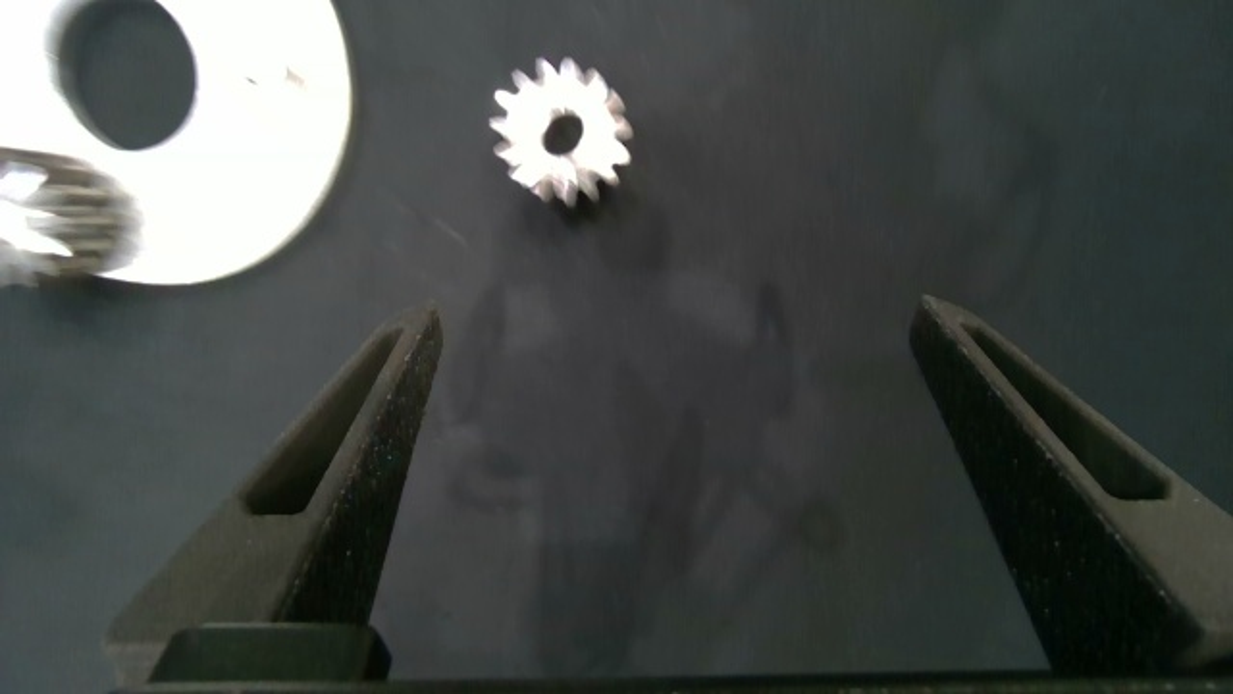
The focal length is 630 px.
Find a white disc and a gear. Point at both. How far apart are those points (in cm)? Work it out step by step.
White disc: pixel (228, 186), depth ≈ 21.2 cm
Gear: pixel (567, 95), depth ≈ 19.6 cm
Difference across the image ≈ 12.0 cm
Depth difference = 21.2 - 19.6 = 1.6 cm
Distance = sqrt(difference across the image^2 + depth difference^2) = sqrt(12.0^2 + 1.6^2) = 12.1 cm
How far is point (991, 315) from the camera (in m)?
0.238
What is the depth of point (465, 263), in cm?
22.6
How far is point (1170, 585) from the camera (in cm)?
6.6
